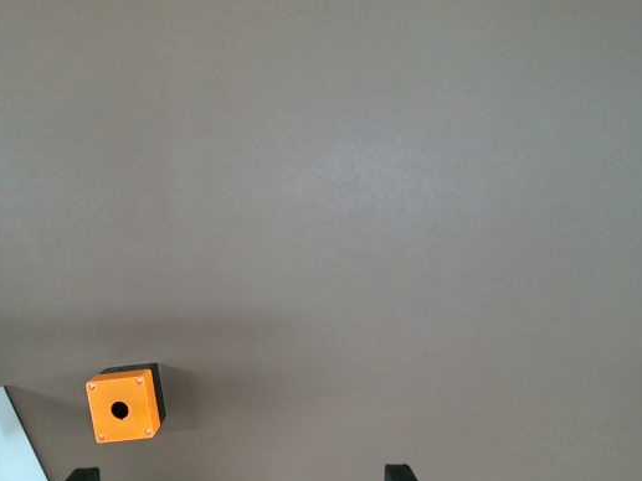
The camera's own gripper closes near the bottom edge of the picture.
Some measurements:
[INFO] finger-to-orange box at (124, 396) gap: 43.7 centimeters
